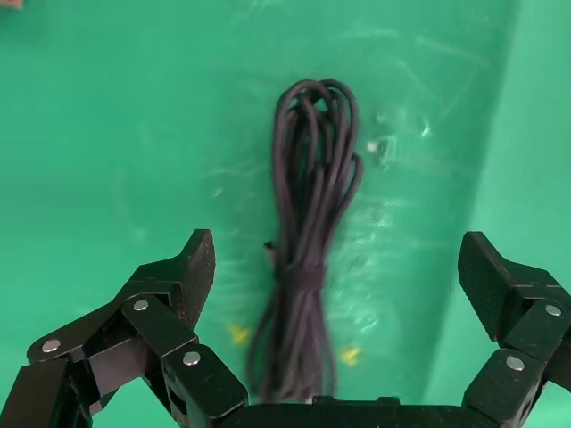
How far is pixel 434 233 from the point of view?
202mm

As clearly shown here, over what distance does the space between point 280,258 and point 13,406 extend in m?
0.14

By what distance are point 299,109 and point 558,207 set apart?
14.3 cm

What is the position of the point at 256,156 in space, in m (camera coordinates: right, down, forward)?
(-0.015, -0.031, 0.209)

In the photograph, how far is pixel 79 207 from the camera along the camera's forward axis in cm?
22.9

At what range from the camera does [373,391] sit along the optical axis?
22.3cm

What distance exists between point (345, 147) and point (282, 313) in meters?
0.09

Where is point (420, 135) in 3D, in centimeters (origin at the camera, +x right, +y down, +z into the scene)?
(6.9, -4.0, 19.4)

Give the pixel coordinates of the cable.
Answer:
[312,242]

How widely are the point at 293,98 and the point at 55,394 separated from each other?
0.15m

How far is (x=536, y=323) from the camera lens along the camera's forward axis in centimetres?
9.2

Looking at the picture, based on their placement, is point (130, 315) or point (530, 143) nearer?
point (130, 315)

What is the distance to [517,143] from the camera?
18.7cm

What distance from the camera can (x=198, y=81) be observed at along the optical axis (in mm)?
205

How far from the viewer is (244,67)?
20.0 cm

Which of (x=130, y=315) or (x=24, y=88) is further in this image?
(x=24, y=88)

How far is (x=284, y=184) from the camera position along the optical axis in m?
0.20

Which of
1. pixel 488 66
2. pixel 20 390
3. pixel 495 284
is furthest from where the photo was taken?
pixel 488 66
